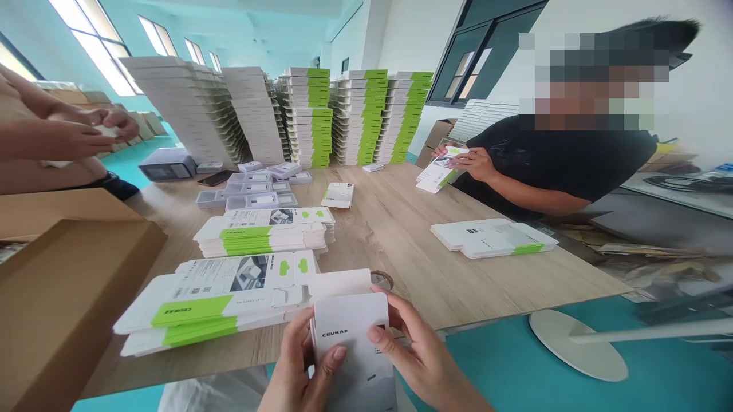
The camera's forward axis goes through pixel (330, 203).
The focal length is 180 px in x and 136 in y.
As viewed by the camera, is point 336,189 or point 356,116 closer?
point 336,189

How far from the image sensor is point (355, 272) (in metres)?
0.257

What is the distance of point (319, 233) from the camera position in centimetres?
34.8

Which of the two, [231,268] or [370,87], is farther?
[370,87]

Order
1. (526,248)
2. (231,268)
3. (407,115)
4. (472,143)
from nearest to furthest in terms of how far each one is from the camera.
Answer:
1. (231,268)
2. (526,248)
3. (407,115)
4. (472,143)

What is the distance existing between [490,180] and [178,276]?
86.5 cm

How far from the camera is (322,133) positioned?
2.426ft

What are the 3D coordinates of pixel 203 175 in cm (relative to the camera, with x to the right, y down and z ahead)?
(-53.4, -15.8, 74.9)

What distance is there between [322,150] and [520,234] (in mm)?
748

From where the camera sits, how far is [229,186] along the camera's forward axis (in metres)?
0.589

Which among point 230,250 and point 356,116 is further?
point 356,116

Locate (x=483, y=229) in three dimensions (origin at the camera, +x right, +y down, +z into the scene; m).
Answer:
(0.405, 0.090, 0.469)

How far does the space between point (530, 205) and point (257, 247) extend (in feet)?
2.715

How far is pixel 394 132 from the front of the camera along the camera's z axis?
814 millimetres

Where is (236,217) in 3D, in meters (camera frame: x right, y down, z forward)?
(-0.201, 0.039, 0.381)

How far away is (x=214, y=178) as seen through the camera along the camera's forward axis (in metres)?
0.896

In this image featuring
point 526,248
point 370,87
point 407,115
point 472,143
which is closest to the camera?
point 526,248

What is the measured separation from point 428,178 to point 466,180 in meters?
0.309

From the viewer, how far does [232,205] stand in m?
0.491

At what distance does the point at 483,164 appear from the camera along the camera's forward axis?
56.6 centimetres

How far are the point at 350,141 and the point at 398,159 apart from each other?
0.306 m

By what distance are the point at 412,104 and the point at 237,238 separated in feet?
2.981

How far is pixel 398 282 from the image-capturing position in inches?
14.03
